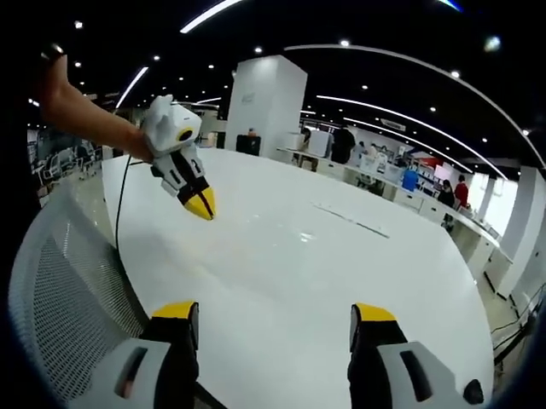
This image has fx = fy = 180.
Estimate the true distance between the point at x=322, y=119 and the point at x=337, y=363. Use metres. Answer in a sentence.
=> My estimate is 6.520 meters.
Roughly how much farther back than the point at x=269, y=262 is the point at x=328, y=197 in metres? Tell me briefly.
=> 0.433 meters.
Length of the straight line joining the point at x=136, y=301 and the point at x=269, y=262 in metres? Tell me briefly.
=> About 0.240 meters, straight-line.
How far does the point at x=337, y=363 lie from the point of view of this shot in metres? Answer in a sentence.
=> It's roughly 0.160 meters from the lens.
Say the depth of the point at x=412, y=245. Use metres. Answer in a sentence.
=> It's roughly 0.480 meters from the lens.
How far is the point at x=328, y=197 away from the point at x=412, y=245 in metres? Answer in a sentence.
=> That's roughly 0.410 meters.
Need the camera-distance difference: the point at x=246, y=219 minus the point at x=136, y=301. Use metres. Tell me briefly.
=> 0.269 meters behind.
How far back from the lens is the point at x=322, y=119 in metres? Tell me briefly.
=> Depth: 5.382 meters.
